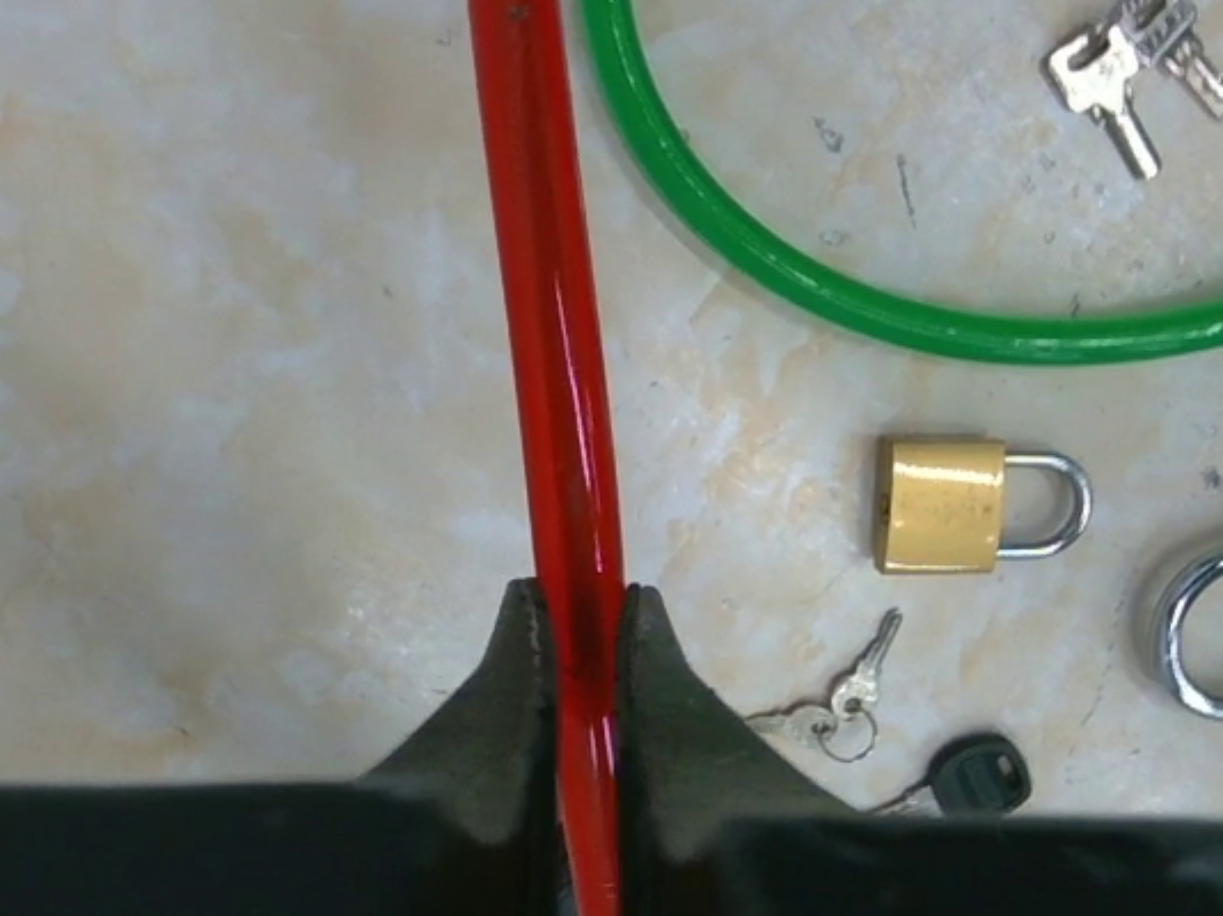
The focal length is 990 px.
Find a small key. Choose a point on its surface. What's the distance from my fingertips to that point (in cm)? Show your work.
Where the fingertips would meet: pixel (595, 614), depth ~ 14.9 cm
Small key: pixel (1095, 62), depth ~ 24.5 cm
Ahead = object depth - fingertip depth = 24.5 - 14.9 = 9.6 cm
Right of the fingertips ~ 12.5 cm
Down from the fingertips ~ -12.5 cm
Distance = sqrt(ahead**2 + right**2 + down**2) = sqrt(9.6**2 + 12.5**2 + (-12.5)**2) = 20.1 cm
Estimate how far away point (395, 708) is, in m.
0.282
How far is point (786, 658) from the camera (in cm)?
28.2
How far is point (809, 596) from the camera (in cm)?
27.8
